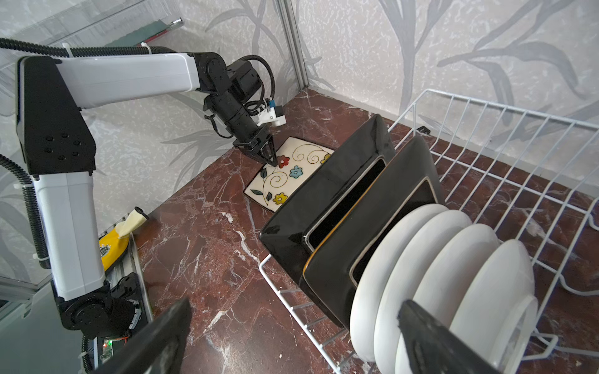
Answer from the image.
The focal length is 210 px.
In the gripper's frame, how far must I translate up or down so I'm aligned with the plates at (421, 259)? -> 5.6 cm down
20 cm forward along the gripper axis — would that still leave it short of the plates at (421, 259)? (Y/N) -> N
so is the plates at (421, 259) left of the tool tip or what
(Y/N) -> N
